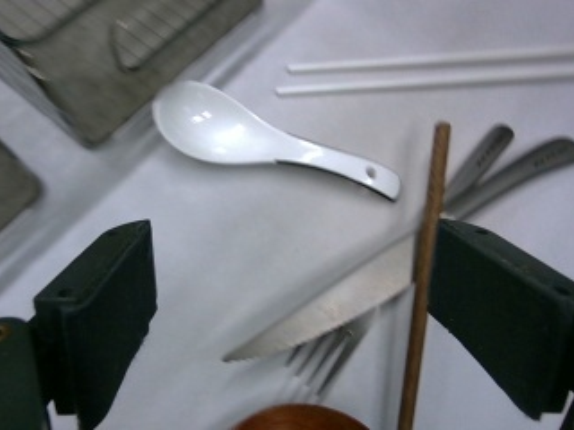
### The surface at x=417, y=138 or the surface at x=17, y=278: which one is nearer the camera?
the surface at x=17, y=278

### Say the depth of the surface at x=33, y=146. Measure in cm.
around 20.0cm

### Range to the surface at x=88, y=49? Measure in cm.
around 15.4cm

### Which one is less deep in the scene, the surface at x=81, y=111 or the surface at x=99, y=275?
the surface at x=99, y=275

